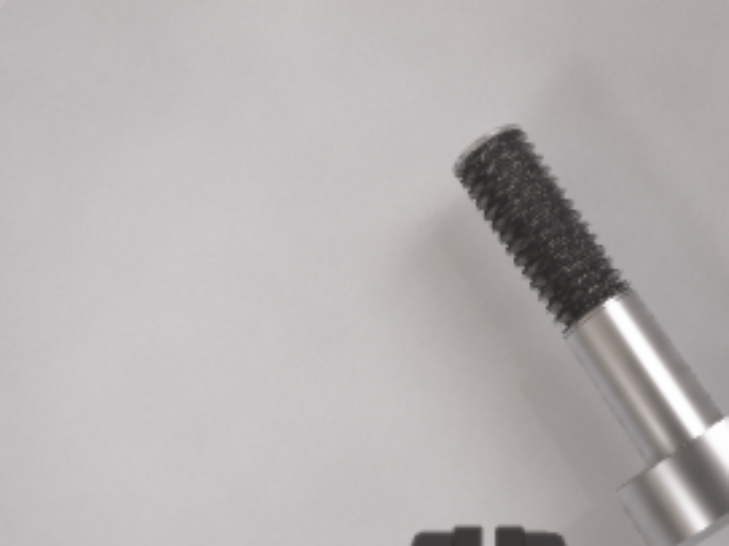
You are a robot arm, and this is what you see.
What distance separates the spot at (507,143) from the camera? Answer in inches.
5.8 inches

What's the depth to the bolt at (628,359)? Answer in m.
0.138 metres

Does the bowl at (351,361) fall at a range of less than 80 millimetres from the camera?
No

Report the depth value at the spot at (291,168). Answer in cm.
17.8 centimetres

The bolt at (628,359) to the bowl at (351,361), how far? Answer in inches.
1.9 inches

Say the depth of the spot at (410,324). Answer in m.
0.169 metres

